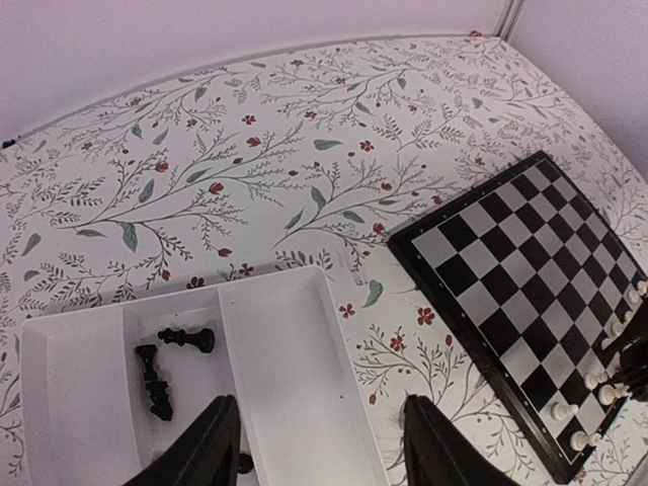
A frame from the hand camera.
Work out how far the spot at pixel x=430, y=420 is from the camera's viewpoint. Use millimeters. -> 77 mm.
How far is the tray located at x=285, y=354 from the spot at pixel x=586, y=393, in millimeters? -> 278 mm.
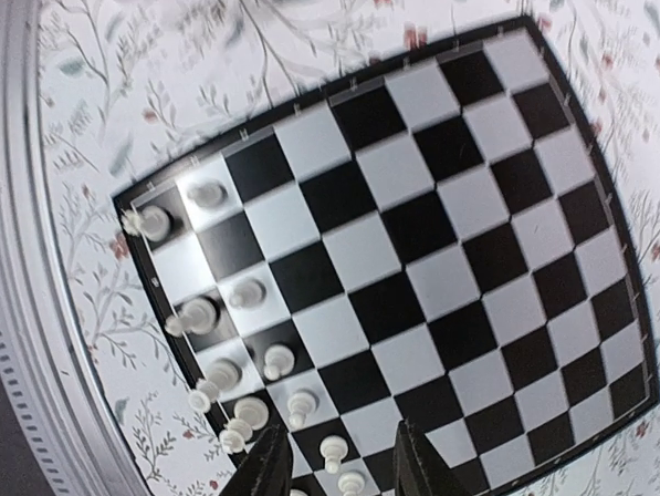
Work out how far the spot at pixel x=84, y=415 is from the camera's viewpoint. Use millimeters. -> 231 mm.
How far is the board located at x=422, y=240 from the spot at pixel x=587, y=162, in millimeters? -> 112 mm.
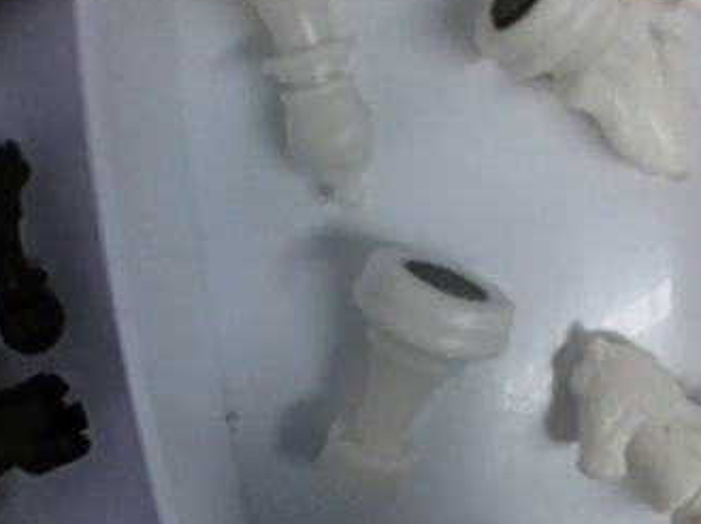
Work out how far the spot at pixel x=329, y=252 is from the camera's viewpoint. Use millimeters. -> 86 mm.
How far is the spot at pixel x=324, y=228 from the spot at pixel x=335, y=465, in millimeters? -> 29 mm.
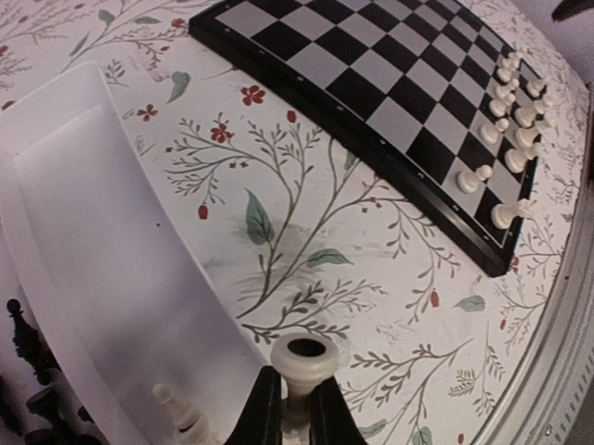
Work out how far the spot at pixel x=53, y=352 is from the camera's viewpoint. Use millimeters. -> 100 mm.
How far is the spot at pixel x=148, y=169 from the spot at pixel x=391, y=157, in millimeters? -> 143 mm.
